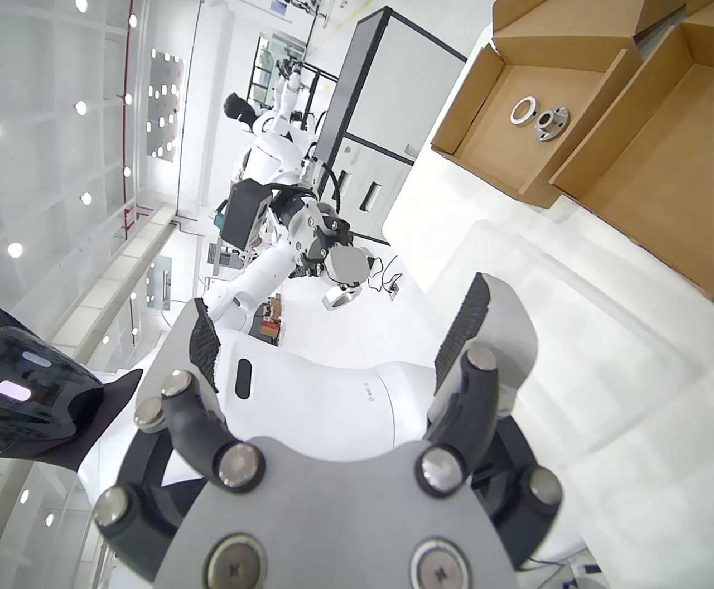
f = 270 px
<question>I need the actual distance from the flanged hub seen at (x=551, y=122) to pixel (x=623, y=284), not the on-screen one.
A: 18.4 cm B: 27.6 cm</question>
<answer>B</answer>
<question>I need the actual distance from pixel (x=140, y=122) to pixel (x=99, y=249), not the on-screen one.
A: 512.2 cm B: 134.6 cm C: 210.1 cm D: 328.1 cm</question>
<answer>C</answer>
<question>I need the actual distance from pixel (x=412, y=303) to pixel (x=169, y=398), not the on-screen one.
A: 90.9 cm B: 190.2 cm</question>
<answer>B</answer>
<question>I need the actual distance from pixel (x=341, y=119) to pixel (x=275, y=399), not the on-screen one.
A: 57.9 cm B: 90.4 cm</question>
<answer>B</answer>
